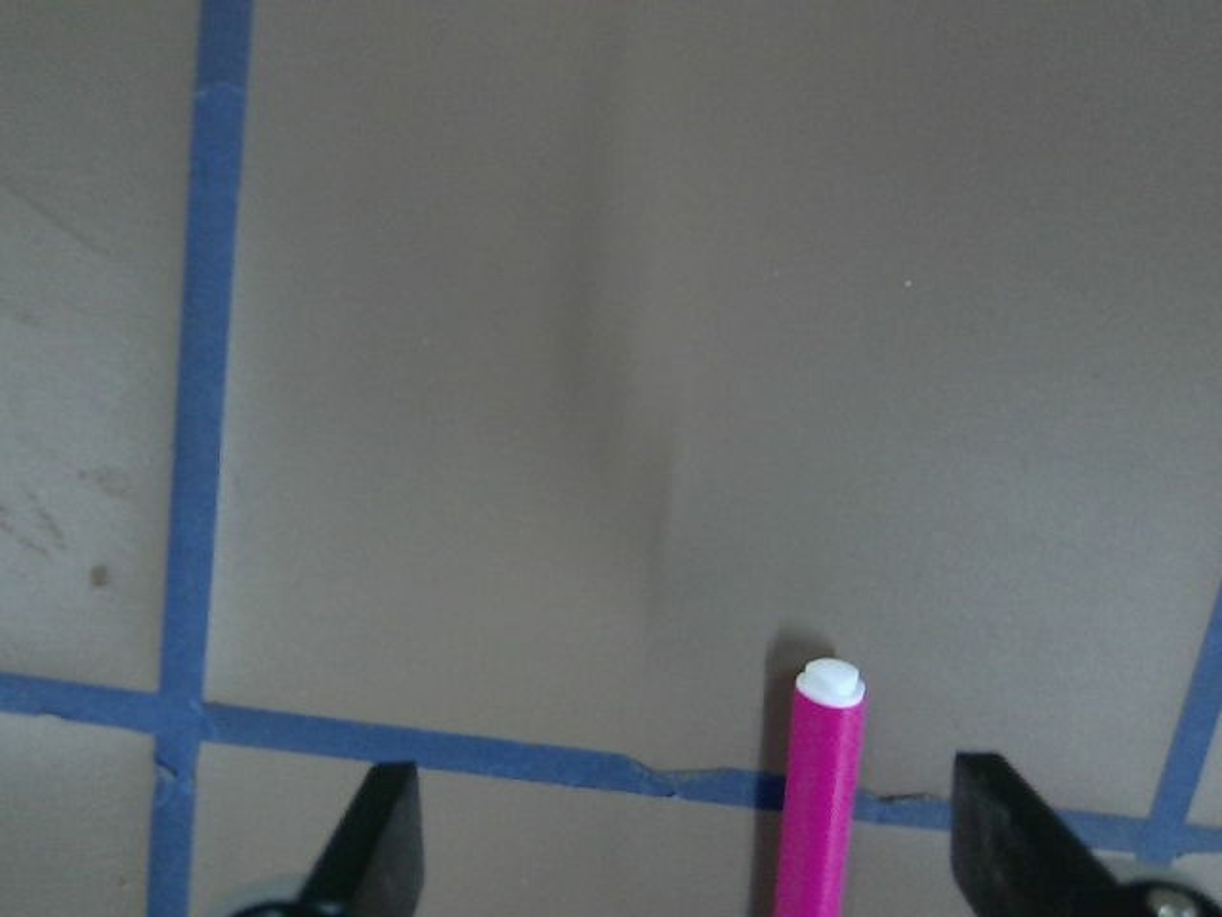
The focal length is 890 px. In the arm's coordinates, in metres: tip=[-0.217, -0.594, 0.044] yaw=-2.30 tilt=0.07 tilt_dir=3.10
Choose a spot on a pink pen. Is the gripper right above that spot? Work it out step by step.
Pink pen: pixel (829, 698)
Going straight down, the gripper lands at: (657, 676)
Offset right in the picture ~ 0.037 m
Offset up in the picture ~ -0.003 m
Picture right, in the arm's axes = (cos(yaw), sin(yaw)) = (cos(-2.30), sin(-2.30)) = (-0.666, -0.746)
Picture up, in the arm's axes = (-sin(yaw), cos(yaw)) = (0.746, -0.666)
Move = offset right * picture right + offset up * picture up = 0.037 * (-0.666, -0.746) + (-0.003) * (0.746, -0.666) = (-0.027, -0.026) m
New position = tip + move = (-0.217, -0.594) + (-0.027, -0.026) = (-0.244, -0.620) m
Length of the move = sqrt((-0.027)**2 + (-0.026)**2) = 0.037 m
Lined up (within 0.02 m)? 0.037 >= 0.02, so no
